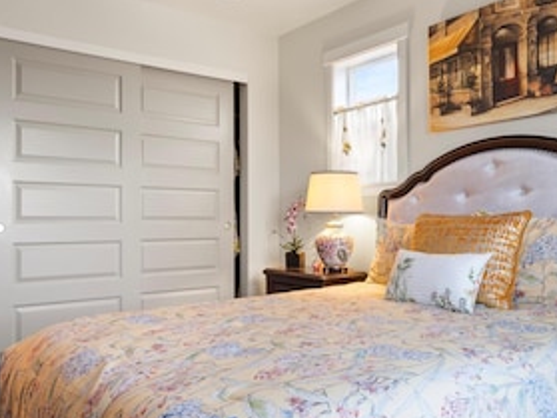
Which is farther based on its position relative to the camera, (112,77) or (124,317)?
(112,77)

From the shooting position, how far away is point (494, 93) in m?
2.98

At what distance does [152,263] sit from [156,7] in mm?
1894

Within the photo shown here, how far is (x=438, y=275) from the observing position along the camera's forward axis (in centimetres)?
239

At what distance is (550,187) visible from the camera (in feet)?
8.80

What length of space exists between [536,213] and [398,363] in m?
1.61

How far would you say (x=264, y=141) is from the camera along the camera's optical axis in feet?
14.8

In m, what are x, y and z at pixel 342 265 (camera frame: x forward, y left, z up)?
(3.73, -0.44, -0.38)

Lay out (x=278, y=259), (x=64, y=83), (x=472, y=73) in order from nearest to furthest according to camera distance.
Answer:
(x=472, y=73) < (x=64, y=83) < (x=278, y=259)

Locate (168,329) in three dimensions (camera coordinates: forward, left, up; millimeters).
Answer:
(1888, 381, -415)

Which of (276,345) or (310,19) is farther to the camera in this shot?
(310,19)

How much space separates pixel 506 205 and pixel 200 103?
2489mm

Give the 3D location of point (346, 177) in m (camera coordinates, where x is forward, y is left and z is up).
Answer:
(3.67, -0.46, 0.22)

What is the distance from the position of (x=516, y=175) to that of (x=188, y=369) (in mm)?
2116

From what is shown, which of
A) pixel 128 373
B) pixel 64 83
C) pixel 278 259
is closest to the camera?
pixel 128 373

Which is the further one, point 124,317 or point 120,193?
point 120,193

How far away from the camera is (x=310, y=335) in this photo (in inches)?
71.7

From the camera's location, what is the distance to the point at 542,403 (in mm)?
1576

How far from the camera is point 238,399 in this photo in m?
1.20

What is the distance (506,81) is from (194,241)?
2518 millimetres

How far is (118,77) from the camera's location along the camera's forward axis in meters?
3.89

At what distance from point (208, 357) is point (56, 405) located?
0.45 m

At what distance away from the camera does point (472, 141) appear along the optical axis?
10.3 feet
